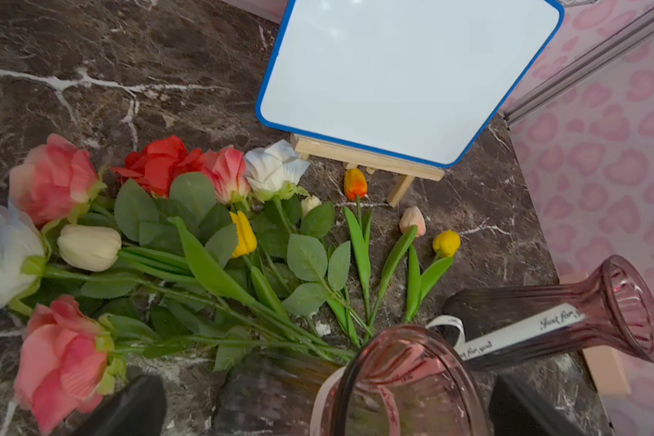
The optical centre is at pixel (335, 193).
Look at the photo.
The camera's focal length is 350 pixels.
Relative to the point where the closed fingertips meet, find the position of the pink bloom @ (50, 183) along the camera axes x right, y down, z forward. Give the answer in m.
(-0.219, -0.060, 0.180)
